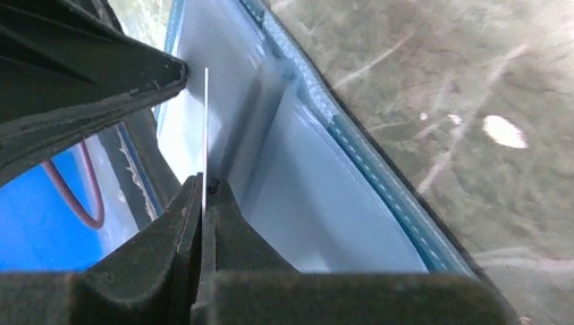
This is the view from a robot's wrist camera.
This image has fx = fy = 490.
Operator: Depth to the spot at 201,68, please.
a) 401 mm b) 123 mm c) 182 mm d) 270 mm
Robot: c
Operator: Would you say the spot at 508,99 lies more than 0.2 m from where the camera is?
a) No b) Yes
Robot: a
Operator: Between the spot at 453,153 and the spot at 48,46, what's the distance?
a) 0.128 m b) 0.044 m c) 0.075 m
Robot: a
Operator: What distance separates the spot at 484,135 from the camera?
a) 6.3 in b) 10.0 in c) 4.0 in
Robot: c
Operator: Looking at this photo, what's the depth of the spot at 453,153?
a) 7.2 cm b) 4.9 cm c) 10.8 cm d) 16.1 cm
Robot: c
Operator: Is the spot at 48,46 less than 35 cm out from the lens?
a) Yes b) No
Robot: a
